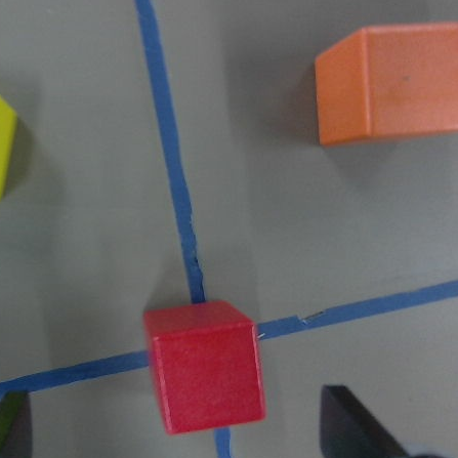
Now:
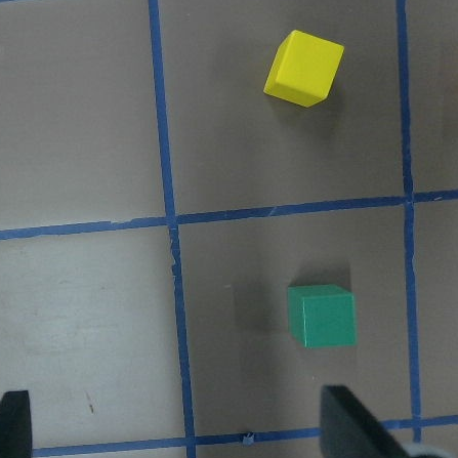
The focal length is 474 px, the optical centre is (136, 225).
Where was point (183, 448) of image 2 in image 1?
out of view
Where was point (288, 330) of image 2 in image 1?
out of view
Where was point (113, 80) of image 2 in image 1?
out of view
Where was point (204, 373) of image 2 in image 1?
out of view
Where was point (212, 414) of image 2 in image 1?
out of view
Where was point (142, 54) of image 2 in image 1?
out of view
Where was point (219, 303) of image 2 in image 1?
out of view
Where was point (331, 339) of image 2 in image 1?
out of view
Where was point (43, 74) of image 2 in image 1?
out of view
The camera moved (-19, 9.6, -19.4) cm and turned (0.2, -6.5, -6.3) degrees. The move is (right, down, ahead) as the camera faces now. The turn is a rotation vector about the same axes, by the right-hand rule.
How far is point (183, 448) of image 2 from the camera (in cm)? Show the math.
Match in image 1: out of view, so can't triangulate
Depth by eye ≈ 50.8 cm
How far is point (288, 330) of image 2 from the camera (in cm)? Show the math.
Match in image 1: out of view, so can't triangulate
Depth by eye ≈ 49.5 cm
